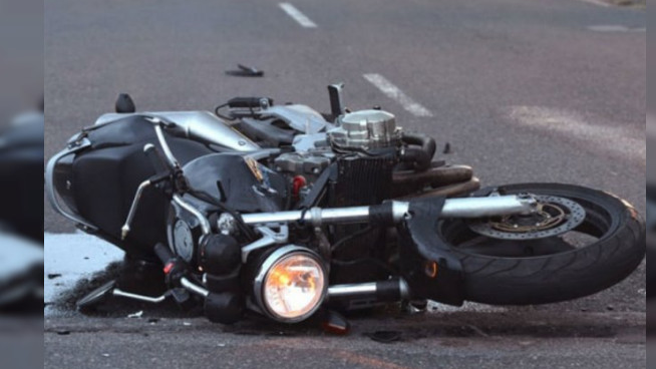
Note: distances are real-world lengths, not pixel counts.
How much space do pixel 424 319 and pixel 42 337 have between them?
19.7ft

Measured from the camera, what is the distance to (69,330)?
29.8 ft

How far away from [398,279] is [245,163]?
0.75m

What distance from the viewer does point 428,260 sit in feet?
26.7

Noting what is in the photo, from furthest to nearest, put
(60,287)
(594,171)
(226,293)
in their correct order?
1. (594,171)
2. (60,287)
3. (226,293)

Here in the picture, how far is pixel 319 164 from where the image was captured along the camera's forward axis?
28.6 feet

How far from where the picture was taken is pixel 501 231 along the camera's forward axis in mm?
8598

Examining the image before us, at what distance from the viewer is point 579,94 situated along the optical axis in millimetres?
19439

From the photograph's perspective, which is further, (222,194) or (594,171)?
(594,171)

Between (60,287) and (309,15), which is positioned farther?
(309,15)

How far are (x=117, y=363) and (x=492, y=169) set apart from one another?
19.8 ft

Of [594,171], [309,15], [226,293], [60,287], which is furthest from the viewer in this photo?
[309,15]

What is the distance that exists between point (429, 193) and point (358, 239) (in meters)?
0.77

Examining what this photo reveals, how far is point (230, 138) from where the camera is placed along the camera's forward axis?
377 inches

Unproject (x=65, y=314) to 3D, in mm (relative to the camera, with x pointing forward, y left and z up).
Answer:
(9477, 1031, -510)

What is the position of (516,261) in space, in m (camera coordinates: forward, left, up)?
(8.13, -0.63, -0.26)

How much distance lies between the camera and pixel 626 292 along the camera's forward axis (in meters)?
9.88

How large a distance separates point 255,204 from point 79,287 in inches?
69.9

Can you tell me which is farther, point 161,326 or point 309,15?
point 309,15

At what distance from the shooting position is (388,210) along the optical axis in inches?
328

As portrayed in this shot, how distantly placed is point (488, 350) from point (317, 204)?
799 mm

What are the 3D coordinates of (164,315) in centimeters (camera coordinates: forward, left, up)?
(933, 63, -51)

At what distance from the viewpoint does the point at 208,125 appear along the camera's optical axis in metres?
9.73
